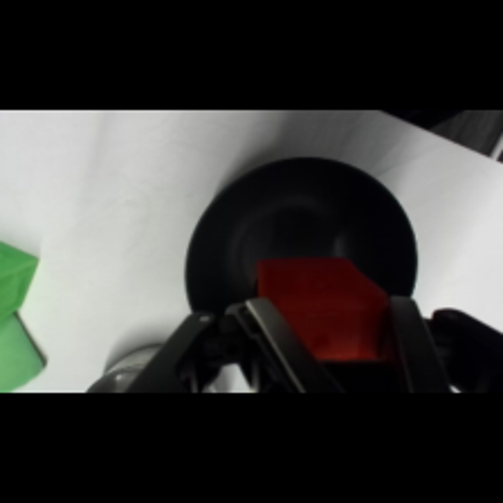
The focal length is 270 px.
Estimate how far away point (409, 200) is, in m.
0.255
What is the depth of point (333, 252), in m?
0.260
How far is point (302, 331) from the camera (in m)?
0.116
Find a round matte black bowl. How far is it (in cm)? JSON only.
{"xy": [295, 207], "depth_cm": 24.8}
